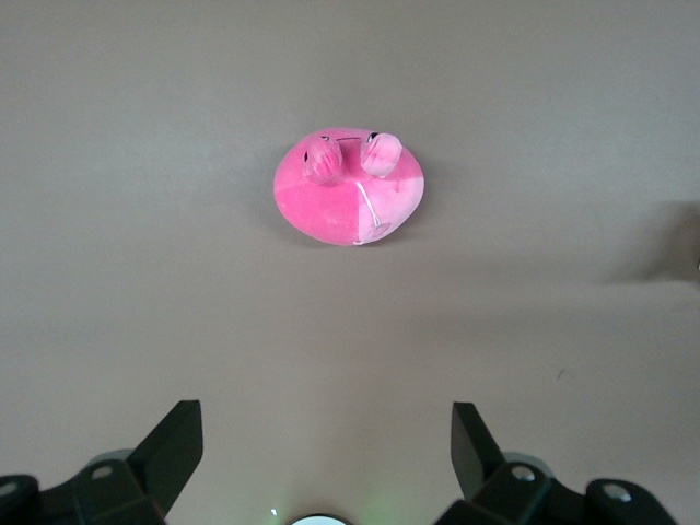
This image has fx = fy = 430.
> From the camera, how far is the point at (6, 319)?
65.0 centimeters.
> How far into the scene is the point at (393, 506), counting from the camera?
69.7 centimeters.
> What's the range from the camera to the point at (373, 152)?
43.7 centimeters.
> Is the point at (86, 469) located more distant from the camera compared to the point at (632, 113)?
No.
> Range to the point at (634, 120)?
60.3 centimeters.
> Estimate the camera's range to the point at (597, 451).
68.0 centimeters.
